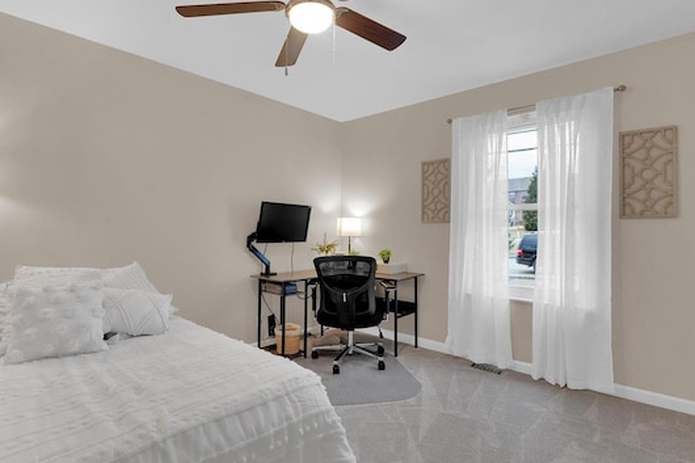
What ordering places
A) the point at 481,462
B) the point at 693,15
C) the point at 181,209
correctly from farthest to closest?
the point at 181,209
the point at 693,15
the point at 481,462

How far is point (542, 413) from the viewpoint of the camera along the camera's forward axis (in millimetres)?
2763

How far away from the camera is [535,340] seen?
11.1 ft

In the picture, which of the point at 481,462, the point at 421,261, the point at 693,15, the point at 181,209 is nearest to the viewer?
the point at 481,462

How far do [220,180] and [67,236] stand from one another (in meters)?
1.38

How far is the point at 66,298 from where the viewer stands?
6.62ft

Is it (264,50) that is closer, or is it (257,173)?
(264,50)

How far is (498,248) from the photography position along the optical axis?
3.65 metres

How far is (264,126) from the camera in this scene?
412 cm

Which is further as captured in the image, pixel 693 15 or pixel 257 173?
pixel 257 173

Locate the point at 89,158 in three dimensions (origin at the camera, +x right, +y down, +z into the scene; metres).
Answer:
(-1.99, -0.57, 2.91)

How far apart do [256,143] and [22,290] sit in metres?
2.52

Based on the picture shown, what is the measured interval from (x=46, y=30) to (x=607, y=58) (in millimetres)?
4254

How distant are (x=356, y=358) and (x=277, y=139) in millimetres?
2476

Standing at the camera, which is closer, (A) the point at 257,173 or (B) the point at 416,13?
(B) the point at 416,13

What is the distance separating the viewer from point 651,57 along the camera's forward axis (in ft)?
9.78

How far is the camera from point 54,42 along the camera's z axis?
2724 millimetres

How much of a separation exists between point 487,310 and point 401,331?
1.11 metres

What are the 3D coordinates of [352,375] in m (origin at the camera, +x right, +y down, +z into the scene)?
(0.04, 1.26, 3.36)

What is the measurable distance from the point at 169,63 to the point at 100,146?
3.12ft

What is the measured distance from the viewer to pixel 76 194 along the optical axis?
9.31 feet

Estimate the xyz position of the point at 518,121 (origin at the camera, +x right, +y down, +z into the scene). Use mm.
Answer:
(1585, -1024, 3638)

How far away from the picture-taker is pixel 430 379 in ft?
10.9
